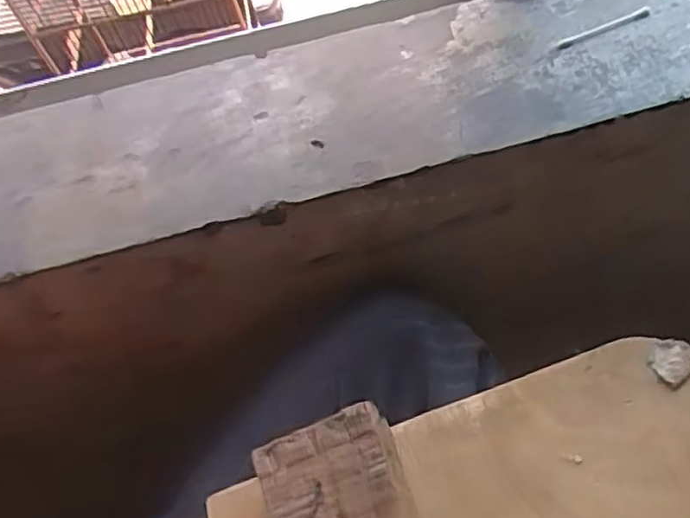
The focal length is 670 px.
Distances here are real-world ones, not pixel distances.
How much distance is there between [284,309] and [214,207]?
0.351 feet

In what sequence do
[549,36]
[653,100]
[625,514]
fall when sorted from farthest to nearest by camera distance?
1. [549,36]
2. [653,100]
3. [625,514]

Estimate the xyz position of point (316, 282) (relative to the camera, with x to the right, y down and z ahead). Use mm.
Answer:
(-19, 16, 486)

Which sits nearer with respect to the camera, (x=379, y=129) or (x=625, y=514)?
(x=625, y=514)

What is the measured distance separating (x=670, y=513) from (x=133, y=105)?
434 millimetres

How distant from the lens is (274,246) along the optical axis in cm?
44.9

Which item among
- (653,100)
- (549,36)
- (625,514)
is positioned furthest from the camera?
(549,36)

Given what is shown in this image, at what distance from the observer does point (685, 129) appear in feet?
1.391

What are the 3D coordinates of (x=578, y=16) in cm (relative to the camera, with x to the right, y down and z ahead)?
(17.2, -17.9, 46.5)

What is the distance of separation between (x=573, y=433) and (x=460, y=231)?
0.161 m

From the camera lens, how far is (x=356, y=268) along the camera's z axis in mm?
482

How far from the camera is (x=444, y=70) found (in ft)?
1.499

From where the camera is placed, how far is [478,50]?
46.4cm

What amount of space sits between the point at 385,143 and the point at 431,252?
10.0cm

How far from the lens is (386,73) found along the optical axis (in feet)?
1.528

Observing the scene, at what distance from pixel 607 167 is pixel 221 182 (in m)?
0.265

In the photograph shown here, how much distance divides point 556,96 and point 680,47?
98 millimetres

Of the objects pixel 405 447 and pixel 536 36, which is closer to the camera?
pixel 405 447

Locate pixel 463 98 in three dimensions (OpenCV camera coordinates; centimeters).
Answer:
(8.1, -11.0, 44.1)

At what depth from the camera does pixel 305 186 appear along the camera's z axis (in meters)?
0.422

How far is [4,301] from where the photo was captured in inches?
17.44

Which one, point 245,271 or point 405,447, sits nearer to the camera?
point 405,447

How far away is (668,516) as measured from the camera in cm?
36.0
